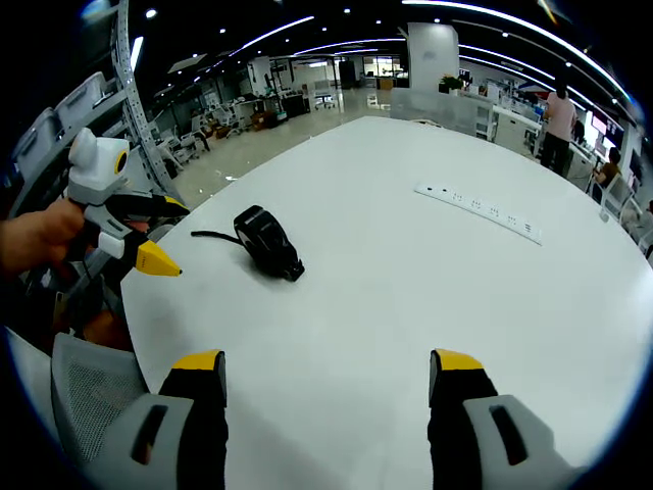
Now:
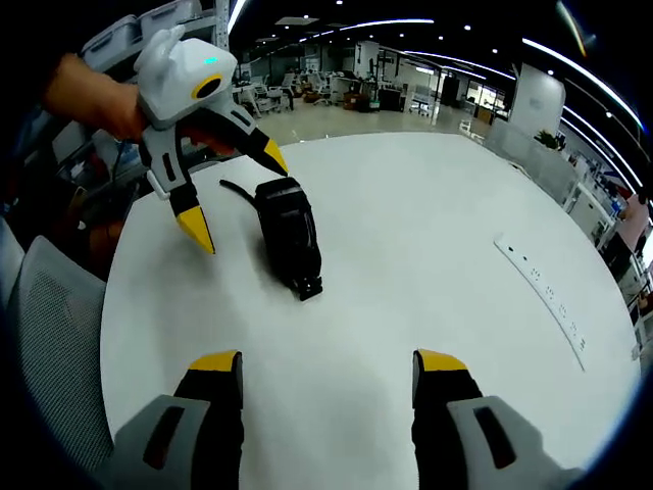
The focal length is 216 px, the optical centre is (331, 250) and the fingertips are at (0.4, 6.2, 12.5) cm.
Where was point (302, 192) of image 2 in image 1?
[266, 211]
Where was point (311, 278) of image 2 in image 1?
[294, 263]
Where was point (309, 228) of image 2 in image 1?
[281, 231]
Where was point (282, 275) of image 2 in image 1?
[274, 271]
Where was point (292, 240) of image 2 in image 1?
[273, 243]
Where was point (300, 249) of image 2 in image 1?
[279, 249]
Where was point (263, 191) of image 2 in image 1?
[241, 220]
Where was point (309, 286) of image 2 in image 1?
[295, 269]
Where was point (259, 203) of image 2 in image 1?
[242, 228]
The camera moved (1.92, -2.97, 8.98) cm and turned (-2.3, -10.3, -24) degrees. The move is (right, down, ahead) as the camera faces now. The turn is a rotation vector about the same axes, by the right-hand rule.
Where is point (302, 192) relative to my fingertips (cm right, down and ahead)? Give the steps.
Match in image 1: (266, 211)
Lens distortion: small
Corrected for the turn = (266, 211) rotated by (2.3, 10.3, 24) degrees = (328, 189)
Shift in x = 328 - 302 = 26 px
Pixels from centre = 328 - 331 = -3 px
Depth = (focal length * move right - pixels from centre * move ahead) / shift = (216 * 1.92 - (-3) * 8.98) / 26 = (414.72 - (-26.94)) / 26 = 441.66 / 26 = 17.0 cm
Right of the camera: about -2.4 cm
Down from the camera: about -4.8 cm
From the fingertips = (right, down, depth) - fingertips = (-2.4, -4.8, 17.0) - (0.4, 6.2, 12.5) = (-2.8, -11.0, 4.5) cm
Between the fingers? no
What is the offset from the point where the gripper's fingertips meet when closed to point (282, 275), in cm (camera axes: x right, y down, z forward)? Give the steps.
Match in image 1: (274, 271)
Lens distortion: small
Corrected for the turn = (274, 271) rotated by (2.3, 10.3, 24) degrees = (311, 246)
Shift in x = 311 - 282 = 29 px
Pixels from centre = 311 - 331 = -20 px
Depth = (focal length * move right - pixels from centre * move ahead) / shift = (216 * 1.92 - (-20) * 8.98) / 29 = (414.72 - (-179.6)) / 29 = 594.32 / 29 = 20.5 cm
Right of the camera: about -4.8 cm
Down from the camera: about 2.3 cm
From the fingertips = (right, down, depth) - fingertips = (-4.8, 2.3, 20.5) - (0.4, 6.2, 12.5) = (-5.2, -3.9, 8.0) cm
Between the fingers? no
